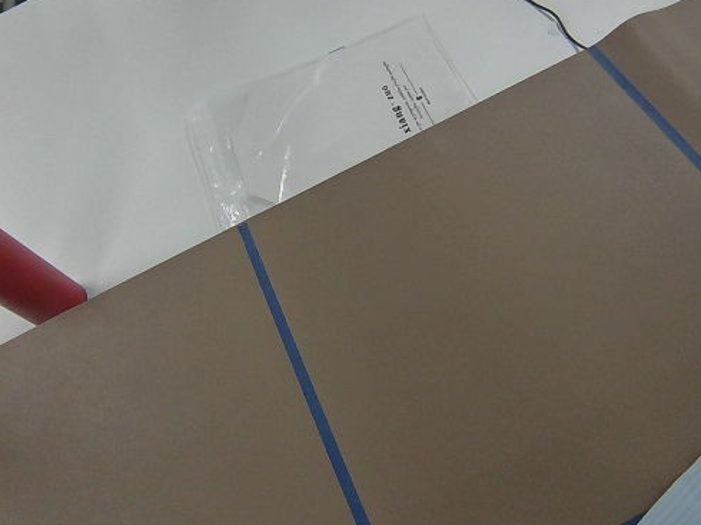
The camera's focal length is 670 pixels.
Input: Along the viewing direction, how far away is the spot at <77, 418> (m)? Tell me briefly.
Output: It's 0.619 meters away.
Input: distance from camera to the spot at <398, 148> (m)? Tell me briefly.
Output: Its depth is about 0.669 meters.
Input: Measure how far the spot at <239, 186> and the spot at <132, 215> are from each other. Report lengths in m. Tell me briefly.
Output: Looks like 0.142 meters.
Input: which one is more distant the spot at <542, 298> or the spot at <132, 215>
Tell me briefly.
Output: The spot at <132, 215> is deeper.
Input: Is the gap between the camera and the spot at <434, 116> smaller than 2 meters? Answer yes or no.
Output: yes
